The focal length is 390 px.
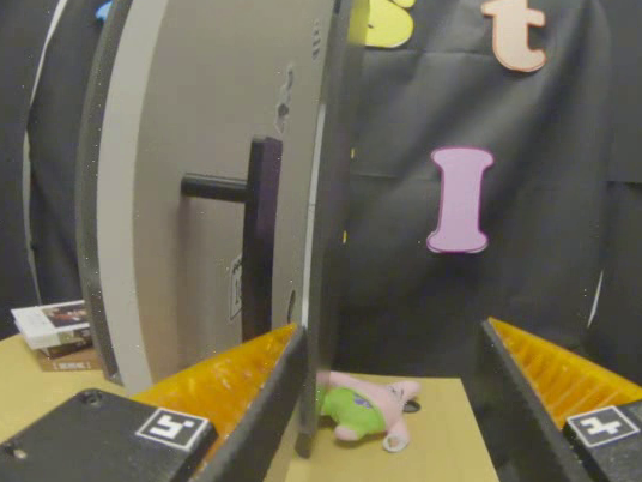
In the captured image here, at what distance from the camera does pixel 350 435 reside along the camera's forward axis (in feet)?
2.234

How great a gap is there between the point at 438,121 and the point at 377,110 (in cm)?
16.3

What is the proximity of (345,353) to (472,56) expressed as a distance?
1026mm

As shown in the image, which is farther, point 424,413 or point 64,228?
point 64,228

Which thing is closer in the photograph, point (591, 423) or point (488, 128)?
point (591, 423)

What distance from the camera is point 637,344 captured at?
2.284ft

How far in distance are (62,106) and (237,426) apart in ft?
4.431

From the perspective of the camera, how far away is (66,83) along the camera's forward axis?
98.3cm

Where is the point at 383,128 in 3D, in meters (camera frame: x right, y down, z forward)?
(0.159, -0.328, 0.944)

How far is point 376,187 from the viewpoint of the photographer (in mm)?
989

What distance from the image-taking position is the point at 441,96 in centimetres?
88.8

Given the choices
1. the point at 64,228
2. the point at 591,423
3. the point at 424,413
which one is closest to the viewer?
the point at 591,423

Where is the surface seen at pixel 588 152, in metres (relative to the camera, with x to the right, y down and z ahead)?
(0.703, -0.242, 0.815)

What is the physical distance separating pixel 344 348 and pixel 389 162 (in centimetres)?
62.9

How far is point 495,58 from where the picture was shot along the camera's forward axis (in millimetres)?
829

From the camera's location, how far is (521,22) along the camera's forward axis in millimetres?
779

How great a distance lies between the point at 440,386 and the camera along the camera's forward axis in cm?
91.6
